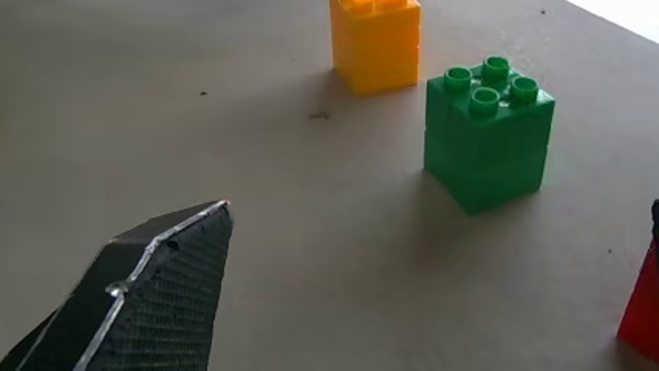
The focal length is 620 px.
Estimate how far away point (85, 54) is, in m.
0.28
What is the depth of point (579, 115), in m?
0.25
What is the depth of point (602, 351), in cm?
16.0
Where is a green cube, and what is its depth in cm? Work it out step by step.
Location: (489, 115)
Opposite edges: (426, 131), (548, 137)
Size in pixels = √((548 − 426)² + (137 − 131)²) = 122 px
Actual size ≈ 4.0 cm
Distance = focal length × actual size ÷ size in pixels = 620 × 4.0 ÷ 122 = 20.3 cm
